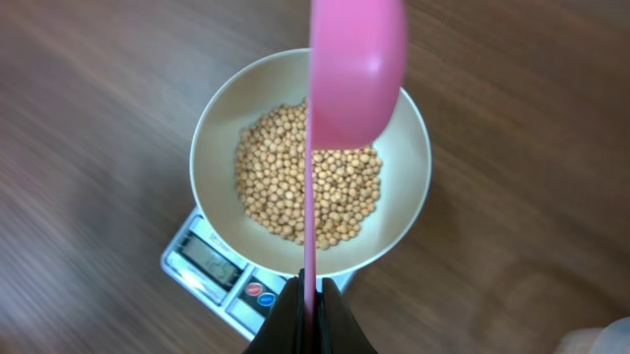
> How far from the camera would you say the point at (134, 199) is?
12.8 inches
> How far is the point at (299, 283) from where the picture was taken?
3.4 inches
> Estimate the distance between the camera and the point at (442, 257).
11.8 inches
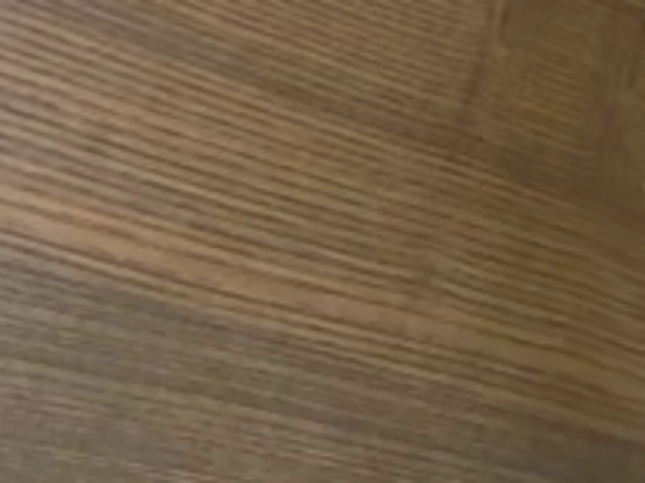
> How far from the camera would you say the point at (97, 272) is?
9.0 inches
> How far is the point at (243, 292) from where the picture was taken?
9.3 inches
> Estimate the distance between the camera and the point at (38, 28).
9.1 inches
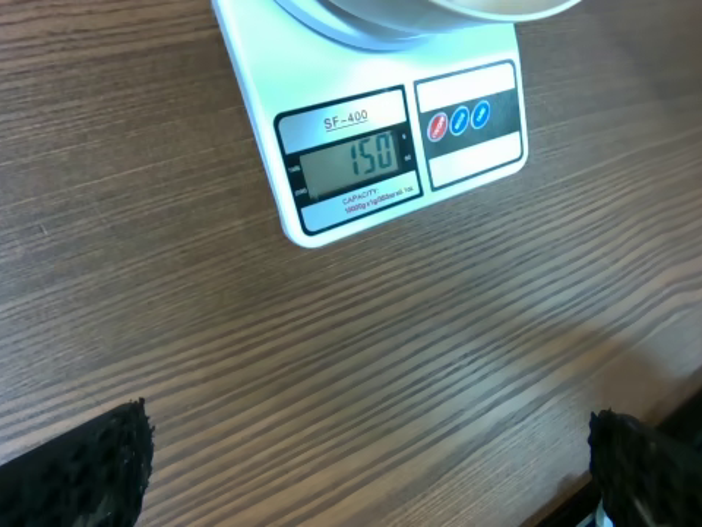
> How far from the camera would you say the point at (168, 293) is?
8.3 inches
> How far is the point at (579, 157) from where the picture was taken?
12.1 inches
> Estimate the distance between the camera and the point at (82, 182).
7.6 inches
